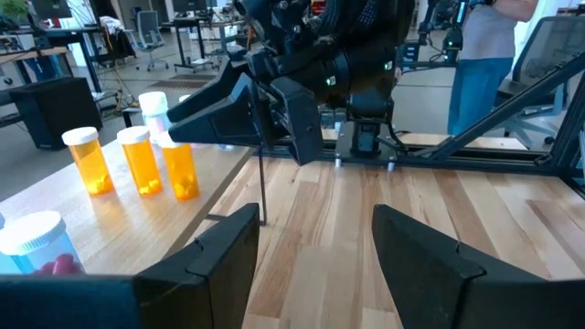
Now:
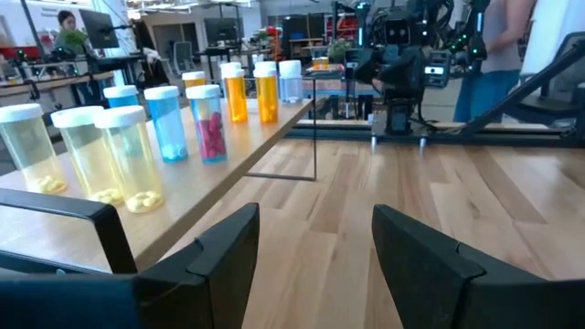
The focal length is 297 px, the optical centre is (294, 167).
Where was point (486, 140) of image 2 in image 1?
[459, 164]
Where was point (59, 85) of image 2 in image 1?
[3, 61]
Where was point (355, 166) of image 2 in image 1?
[313, 202]
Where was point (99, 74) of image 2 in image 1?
[48, 49]
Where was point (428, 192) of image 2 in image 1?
hidden
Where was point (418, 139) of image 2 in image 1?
[385, 163]
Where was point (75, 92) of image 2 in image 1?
[22, 68]
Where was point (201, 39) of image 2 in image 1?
[169, 7]
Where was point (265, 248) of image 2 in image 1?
out of view
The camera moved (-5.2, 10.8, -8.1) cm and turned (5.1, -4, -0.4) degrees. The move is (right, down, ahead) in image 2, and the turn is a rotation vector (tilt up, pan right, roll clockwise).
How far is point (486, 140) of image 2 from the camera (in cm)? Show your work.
Match in image 1: (459, 164)
Lens distortion: small
Without the rotation = (459, 164) rotated by (-5.1, 4, 0.4) degrees = (488, 192)
Disparity in y = 192 − 140 = 52 px
Pixels from centre = 192 − 167 = 25 px
Depth = (focal length × move down − pixels from centre × move ahead) / disparity = (297 × 10.8 − 25 × (-8.1)) / 52 = (3207.6 − (-202.5)) / 52 = 3410.1 / 52 = 65.6 cm
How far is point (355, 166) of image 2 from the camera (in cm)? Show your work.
Match in image 1: (313, 202)
Lens distortion: small
Without the rotation = (313, 202) rotated by (-5.1, 4, 0.4) degrees = (334, 230)
Disparity in y = 230 − 166 = 64 px
Pixels from centre = 230 − 167 = 63 px
Depth = (focal length × move down − pixels from centre × move ahead) / disparity = (297 × 10.8 − 63 × (-8.1)) / 64 = (3207.6 − (-510.3)) / 64 = 3717.9 / 64 = 58.1 cm
